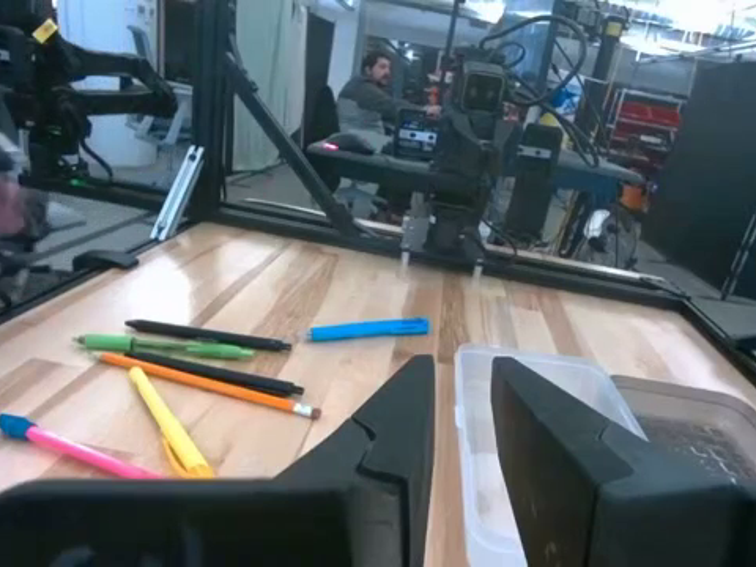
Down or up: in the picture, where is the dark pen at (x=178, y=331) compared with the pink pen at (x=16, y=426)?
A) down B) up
B) up
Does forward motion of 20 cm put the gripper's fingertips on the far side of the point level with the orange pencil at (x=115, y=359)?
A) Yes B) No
B) No
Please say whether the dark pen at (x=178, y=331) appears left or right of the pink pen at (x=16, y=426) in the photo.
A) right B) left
A) right
